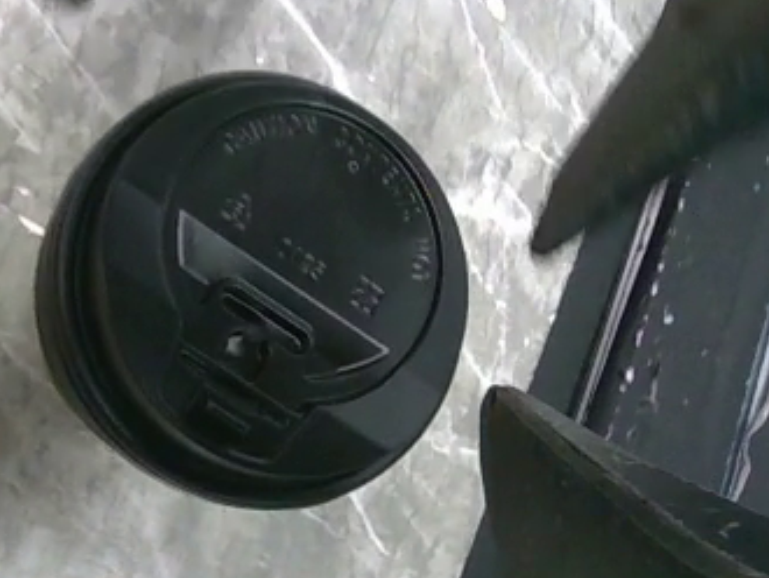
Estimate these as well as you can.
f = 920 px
required jaw opening for the black lid:
85 mm.
depth to the black lid:
173 mm.
